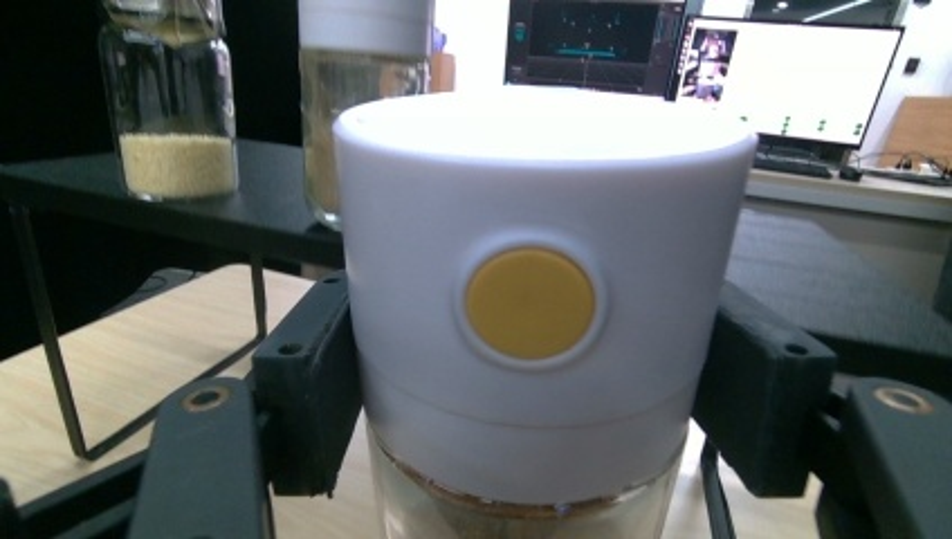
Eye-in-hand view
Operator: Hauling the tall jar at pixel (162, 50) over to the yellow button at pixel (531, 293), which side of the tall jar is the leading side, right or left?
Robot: Right
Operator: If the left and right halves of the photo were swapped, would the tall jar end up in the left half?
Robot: No
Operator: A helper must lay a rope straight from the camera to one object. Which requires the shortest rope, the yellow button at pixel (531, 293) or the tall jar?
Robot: The yellow button
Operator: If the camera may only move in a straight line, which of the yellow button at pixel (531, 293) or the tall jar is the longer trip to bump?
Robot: The tall jar
